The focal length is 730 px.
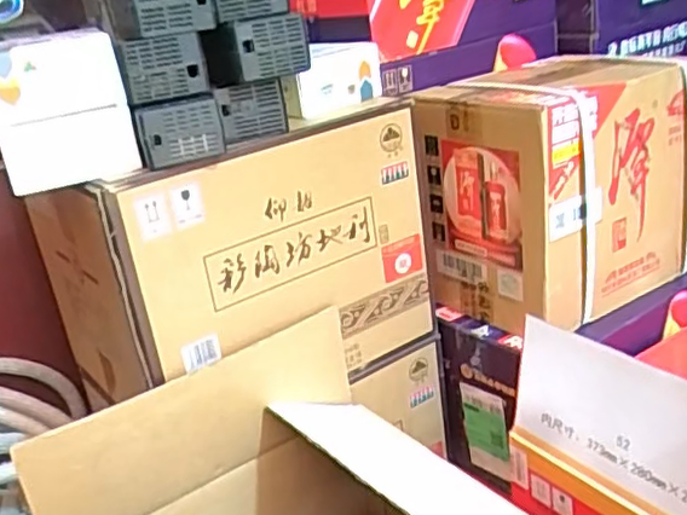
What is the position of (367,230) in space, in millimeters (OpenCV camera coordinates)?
(28, -32, 870)

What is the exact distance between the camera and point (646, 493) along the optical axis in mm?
665

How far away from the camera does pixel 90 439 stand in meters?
0.692

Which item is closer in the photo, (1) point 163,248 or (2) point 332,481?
(1) point 163,248

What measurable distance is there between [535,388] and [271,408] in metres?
0.287

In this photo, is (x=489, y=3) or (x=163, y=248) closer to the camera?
(x=163, y=248)

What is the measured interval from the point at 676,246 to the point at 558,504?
396 mm

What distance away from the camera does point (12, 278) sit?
1.007 m

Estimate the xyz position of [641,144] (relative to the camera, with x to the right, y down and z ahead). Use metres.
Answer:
(0.357, -0.135, 0.876)

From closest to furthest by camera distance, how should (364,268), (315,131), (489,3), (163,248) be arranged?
(163,248)
(315,131)
(364,268)
(489,3)

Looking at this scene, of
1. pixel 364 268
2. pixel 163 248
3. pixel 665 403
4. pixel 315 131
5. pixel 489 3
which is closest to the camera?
pixel 665 403

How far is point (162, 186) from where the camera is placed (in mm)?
696

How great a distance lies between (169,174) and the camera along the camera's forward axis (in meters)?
0.699

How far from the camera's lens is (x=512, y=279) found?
2.909 ft

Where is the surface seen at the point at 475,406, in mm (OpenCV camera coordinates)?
(177, 199, 976)

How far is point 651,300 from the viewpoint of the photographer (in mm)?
943

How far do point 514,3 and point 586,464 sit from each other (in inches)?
25.22

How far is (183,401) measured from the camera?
0.742m

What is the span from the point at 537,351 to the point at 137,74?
0.493 meters

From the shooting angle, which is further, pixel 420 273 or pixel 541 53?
pixel 541 53

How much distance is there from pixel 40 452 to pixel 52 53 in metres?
0.359

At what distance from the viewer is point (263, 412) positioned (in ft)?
2.668

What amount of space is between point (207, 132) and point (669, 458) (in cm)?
51.5
